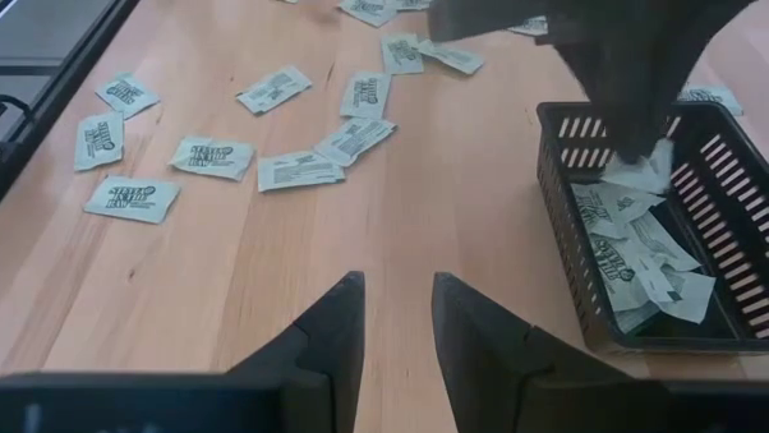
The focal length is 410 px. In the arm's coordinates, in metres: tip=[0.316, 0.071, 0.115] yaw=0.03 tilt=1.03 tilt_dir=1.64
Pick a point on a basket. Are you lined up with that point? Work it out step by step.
Basket: at (713, 211)
Going straight down, the gripper lands at: (392, 422)
Offset right in the picture ≈ 0.198 m
Offset up in the picture ≈ 0.111 m
Picture right, in the arm's axes = (cos(yaw), sin(yaw)) = (cos(0.03), sin(0.03)) = (1.000, 0.030)
Picture up, in the arm's axes = (-sin(yaw), cos(yaw)) = (-0.030, 1.000)
Move = offset right × picture right + offset up × picture up = 0.198 × (1.000, 0.030) + 0.111 × (-0.030, 1.000) = (0.195, 0.117) m
Goal = tip + move = (0.316, 0.071) + (0.195, 0.117) = (0.511, 0.188) m
Length of the move = √(0.195² + 0.117²) = 0.227 m
Lined up (within 0.02 m)? 0.227 ≥ 0.02, so no
